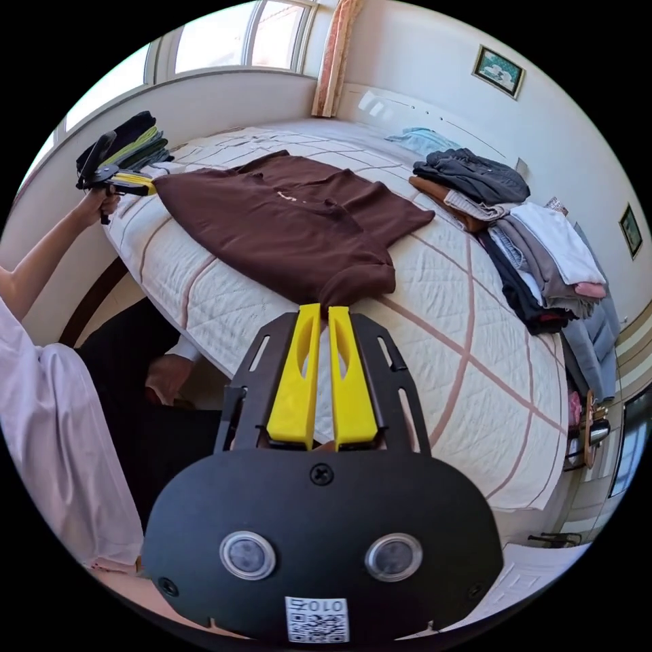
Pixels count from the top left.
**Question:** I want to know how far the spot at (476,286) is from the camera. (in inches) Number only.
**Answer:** 11.8

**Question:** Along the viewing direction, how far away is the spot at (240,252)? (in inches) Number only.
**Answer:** 8.9

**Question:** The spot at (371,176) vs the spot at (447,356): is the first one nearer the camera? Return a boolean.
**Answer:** False

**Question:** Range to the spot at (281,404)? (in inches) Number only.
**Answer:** 2.7

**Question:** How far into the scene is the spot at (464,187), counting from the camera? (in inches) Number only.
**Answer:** 13.4

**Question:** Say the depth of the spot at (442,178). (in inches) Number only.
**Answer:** 15.3

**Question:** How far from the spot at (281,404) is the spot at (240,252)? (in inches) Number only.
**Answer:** 9.0

